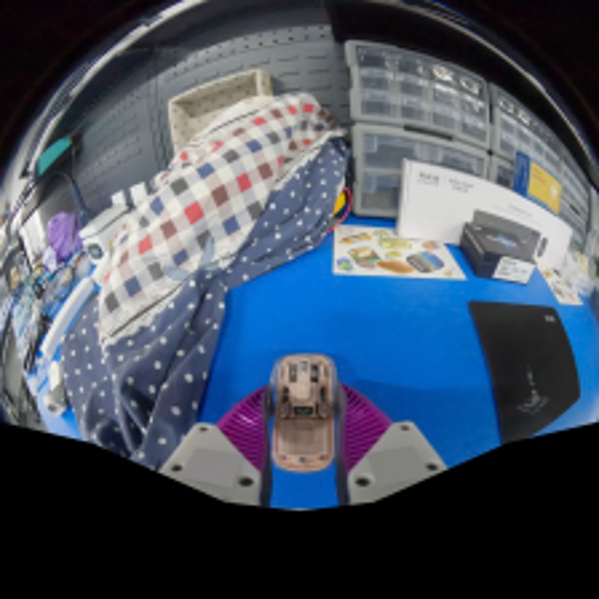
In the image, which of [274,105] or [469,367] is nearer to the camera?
[469,367]

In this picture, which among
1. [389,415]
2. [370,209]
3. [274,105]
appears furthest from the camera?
[370,209]

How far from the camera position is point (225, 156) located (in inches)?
9.32

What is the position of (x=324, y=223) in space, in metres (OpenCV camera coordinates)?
(0.038, -0.116, 0.345)

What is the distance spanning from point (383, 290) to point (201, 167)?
0.907ft

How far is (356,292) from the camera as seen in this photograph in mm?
294

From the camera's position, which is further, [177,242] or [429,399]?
[177,242]

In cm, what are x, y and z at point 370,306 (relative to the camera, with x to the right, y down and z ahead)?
(8.5, 0.9, 27.5)

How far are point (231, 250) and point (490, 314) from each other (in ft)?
1.172

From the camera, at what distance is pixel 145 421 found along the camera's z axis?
15.1cm

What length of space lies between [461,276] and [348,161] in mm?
283

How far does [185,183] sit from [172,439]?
0.858 ft

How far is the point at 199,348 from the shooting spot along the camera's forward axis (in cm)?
21.0

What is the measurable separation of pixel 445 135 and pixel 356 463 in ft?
1.593

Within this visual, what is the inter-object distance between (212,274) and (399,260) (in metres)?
0.270

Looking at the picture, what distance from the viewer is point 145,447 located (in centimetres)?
12.6

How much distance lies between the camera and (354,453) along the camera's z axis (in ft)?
0.259

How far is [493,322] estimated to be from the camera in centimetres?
22.8

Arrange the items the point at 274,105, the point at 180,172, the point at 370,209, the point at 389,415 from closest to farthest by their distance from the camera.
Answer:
1. the point at 389,415
2. the point at 180,172
3. the point at 274,105
4. the point at 370,209

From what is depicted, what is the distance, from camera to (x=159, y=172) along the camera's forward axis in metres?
0.574

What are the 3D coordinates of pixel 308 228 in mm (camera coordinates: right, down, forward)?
(12, -100, 324)

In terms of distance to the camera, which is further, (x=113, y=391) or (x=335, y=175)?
(x=335, y=175)

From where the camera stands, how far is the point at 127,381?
0.162 meters
